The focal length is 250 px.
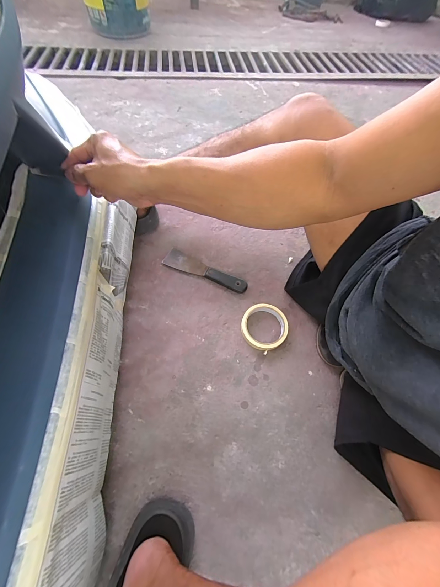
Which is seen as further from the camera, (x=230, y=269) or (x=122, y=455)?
(x=230, y=269)

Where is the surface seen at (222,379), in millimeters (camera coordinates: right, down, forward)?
(4, 162, 467)

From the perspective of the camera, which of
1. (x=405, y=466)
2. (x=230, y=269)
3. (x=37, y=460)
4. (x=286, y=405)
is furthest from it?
(x=230, y=269)

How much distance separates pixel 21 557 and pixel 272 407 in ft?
1.168

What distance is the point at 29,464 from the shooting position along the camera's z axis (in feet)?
0.731

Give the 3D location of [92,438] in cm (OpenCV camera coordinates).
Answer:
(-15.7, 18.0, 30.9)

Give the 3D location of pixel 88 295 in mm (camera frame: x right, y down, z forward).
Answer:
(-167, 3, 317)

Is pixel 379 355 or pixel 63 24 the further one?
pixel 63 24

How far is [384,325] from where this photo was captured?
0.339 m

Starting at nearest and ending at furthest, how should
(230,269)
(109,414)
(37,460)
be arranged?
(37,460) → (109,414) → (230,269)

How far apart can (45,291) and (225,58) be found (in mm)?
1304

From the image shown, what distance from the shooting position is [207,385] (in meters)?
0.461

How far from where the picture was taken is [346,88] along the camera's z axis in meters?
0.989

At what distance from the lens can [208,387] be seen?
1.508ft

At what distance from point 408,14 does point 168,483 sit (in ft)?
9.410

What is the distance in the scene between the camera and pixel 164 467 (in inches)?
15.81

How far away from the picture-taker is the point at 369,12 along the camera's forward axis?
1646mm

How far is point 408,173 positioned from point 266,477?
452 millimetres

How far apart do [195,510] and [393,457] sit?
292 millimetres

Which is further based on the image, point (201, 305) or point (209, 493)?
point (201, 305)

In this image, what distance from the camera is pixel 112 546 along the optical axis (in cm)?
35.5

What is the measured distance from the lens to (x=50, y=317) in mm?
282

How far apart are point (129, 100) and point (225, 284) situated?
0.767 meters
